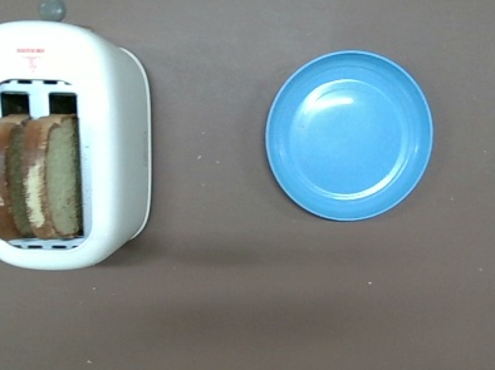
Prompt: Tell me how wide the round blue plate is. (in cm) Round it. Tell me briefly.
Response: Close to 20 centimetres.

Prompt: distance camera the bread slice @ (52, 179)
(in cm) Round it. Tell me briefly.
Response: Estimated at 39 centimetres.

